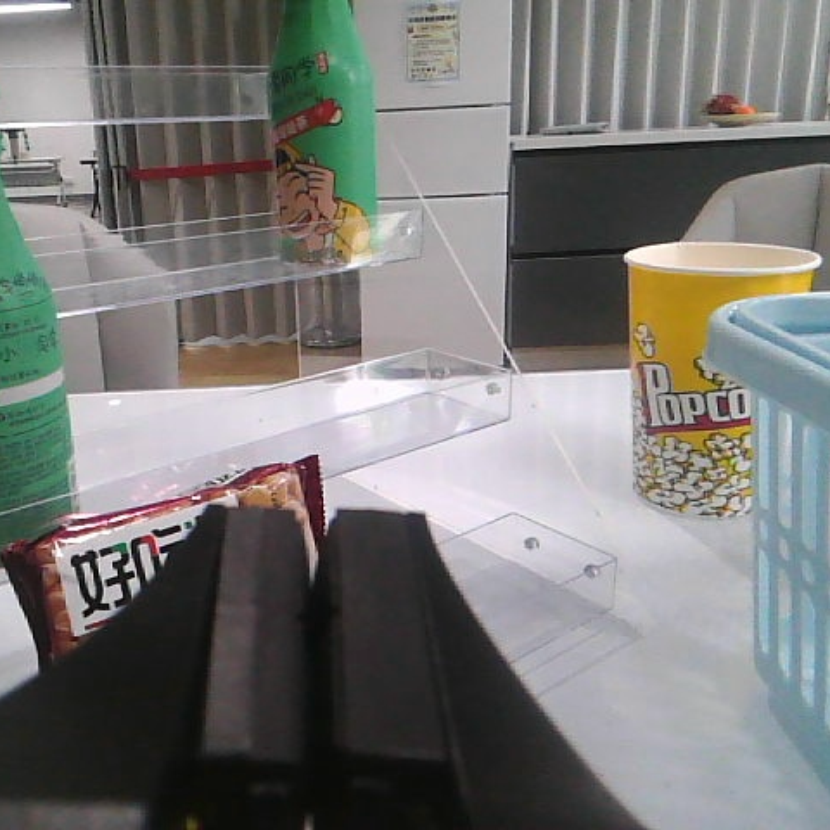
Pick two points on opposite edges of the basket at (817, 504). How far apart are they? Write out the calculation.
Actual span ≈ 19.3 cm
Edges: (786, 296), (786, 720)
Apparent span = 720 - 296 = 424 px
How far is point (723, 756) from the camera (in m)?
0.378
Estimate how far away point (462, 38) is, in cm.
327.2
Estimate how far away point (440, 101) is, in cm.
334.0
